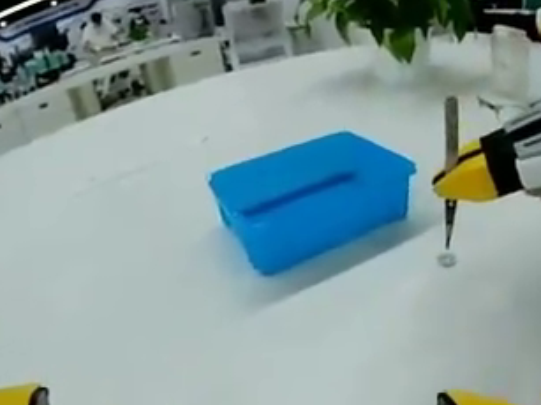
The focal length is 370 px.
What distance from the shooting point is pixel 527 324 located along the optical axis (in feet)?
0.671

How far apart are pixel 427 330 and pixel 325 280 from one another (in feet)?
0.296

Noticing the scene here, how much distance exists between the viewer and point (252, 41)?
271.8 cm

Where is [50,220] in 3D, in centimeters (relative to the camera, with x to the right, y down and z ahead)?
(-30.7, 2.5, 45.5)

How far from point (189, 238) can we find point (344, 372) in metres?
0.212

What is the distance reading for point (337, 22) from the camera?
0.735m

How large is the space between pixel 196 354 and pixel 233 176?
0.184 metres

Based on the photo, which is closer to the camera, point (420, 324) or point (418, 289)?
point (420, 324)

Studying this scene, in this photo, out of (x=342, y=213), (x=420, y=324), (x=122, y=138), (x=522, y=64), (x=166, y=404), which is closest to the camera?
(x=166, y=404)

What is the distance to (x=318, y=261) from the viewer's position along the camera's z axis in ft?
1.001

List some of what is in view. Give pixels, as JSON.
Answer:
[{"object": "container", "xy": [312, 198]}]

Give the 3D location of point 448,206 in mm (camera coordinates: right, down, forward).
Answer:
(129, 3, 249)

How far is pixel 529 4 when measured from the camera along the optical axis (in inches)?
48.23

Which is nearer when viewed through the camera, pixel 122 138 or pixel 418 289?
pixel 418 289

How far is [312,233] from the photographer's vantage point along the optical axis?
0.295 metres

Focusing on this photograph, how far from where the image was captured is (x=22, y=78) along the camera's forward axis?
4283mm

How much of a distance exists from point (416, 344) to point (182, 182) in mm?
359

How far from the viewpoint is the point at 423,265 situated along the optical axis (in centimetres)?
27.8
